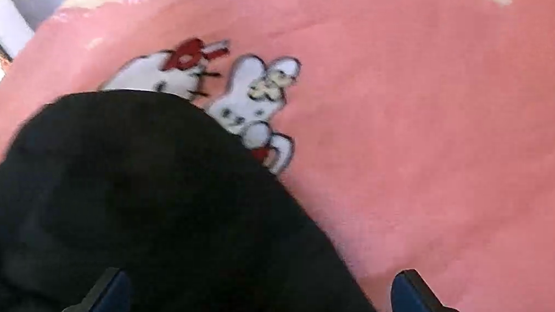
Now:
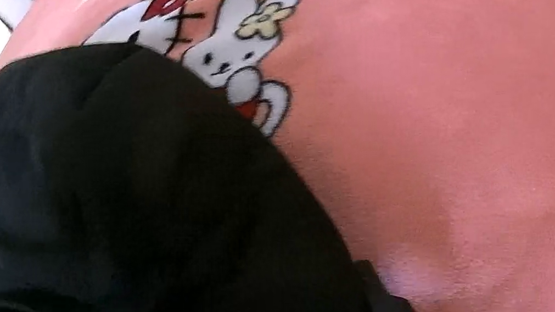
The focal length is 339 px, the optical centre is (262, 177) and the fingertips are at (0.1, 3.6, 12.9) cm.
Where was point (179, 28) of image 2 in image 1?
[199, 84]
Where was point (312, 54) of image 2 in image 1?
[311, 116]
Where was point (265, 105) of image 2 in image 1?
[274, 151]
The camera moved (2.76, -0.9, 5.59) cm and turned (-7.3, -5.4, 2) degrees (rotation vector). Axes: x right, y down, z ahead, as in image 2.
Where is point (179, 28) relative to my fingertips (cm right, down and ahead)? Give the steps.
In image 1: (199, 84)
Lens distortion: too large to triangulate
Depth by eye: about 22.7 cm
Right of the camera: about -6.1 cm
Down from the camera: about -10.9 cm
Offset = (right, down, depth) - fingertips = (-6.1, -10.9, 22.7) - (0.1, 3.6, 12.9) = (-6.2, -14.5, 9.8) cm
Between the fingers? no
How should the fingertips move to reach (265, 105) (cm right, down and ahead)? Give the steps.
In image 1: (274, 151)
Lens distortion: small
With the camera's turn undone = (274, 151) rotated by (7.3, 5.4, -2) degrees = (305, 105)
Shift in x = 305 - 265 = 40 px
Pixels from centre = 305 - 262 = 43 px
Depth = (focal length * move right - pixels from centre * move ahead) / shift = (339 * 2.76 - 43 * 5.59) / 40 = (935.64 - 240.37) / 40 = 695.27 / 40 = 17.4 cm
Right of the camera = (x - centre x) * depth / focal length = (265 - 262) * 17.4 / 339 = 0.2 cm
Down from the camera = (y - centre y) * depth / focal length = (105 - 177) * 17.4 / 339 = -3.7 cm
Offset = (right, down, depth) - fingertips = (0.2, -3.7, 17.4) - (0.1, 3.6, 12.9) = (0.1, -7.3, 4.5) cm
Between the fingers? no
